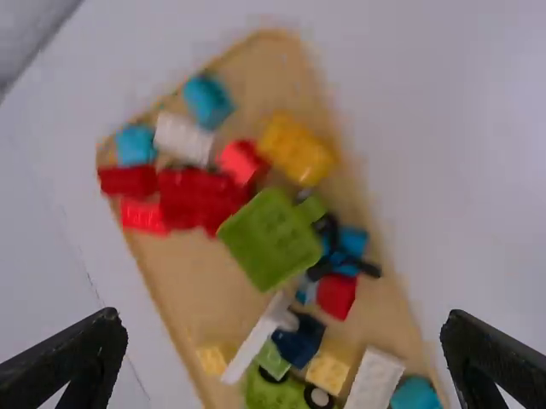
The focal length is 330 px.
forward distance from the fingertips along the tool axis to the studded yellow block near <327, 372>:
5.0 in
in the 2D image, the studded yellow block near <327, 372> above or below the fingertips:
Below
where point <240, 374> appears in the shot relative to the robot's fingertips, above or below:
Below
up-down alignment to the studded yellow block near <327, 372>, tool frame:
Down: 7.3 in
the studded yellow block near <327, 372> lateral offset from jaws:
Right: 1.6 in
